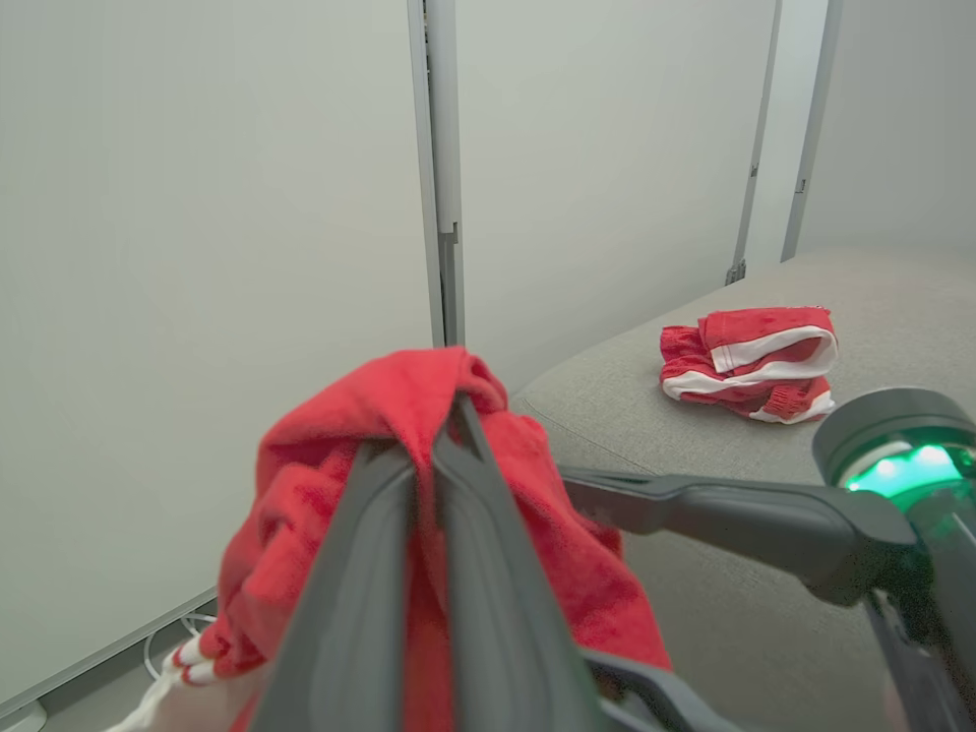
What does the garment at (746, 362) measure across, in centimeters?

My estimate is 10.5 cm.

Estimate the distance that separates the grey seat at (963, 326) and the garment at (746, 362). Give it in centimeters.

They're about 40.7 cm apart.

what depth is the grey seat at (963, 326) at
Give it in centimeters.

It's roughly 61.8 cm from the lens.

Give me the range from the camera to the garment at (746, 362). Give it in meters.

I'd estimate 0.482 m.

